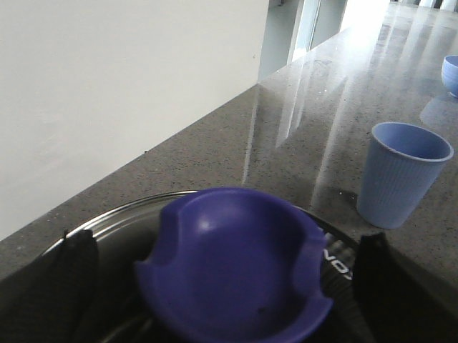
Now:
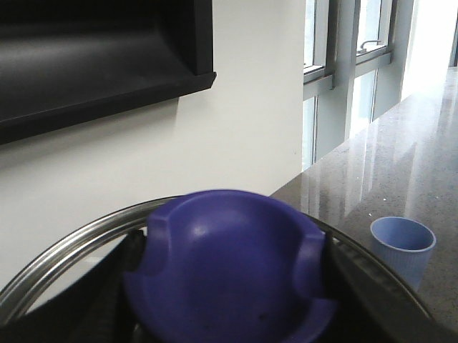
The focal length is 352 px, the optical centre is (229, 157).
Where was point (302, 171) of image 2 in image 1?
[257, 82]
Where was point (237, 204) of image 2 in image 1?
moved
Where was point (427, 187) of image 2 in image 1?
[393, 105]
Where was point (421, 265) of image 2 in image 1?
[433, 178]
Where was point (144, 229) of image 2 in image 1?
moved
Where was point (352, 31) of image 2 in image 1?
out of view
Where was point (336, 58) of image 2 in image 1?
out of view
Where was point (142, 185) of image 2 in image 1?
[45, 46]
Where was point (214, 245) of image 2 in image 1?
moved
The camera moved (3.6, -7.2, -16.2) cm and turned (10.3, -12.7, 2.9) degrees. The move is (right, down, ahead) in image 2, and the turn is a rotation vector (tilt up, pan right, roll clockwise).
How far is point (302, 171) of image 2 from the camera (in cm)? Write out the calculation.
In image 1: (257, 82)
Lens distortion: small
Without the rotation = (257, 82) rotated by (-10.3, 12.7, -2.9) degrees = (335, 141)
Parallax in x = 335 - 302 = 33 px
Pixels from centre = 335 - 229 = 106 px
Depth = (focal length * move right - pixels from centre * move ahead) / parallax = (352 * 3.6 - 106 * (-16.2)) / 33 = (1267.2 - (-1717.2)) / 33 = 2984.4 / 33 = 90.4 cm
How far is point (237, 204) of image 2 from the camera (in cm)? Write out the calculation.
In image 1: it moved, so can't triangulate
Depth by eye ≈ 12.4 cm
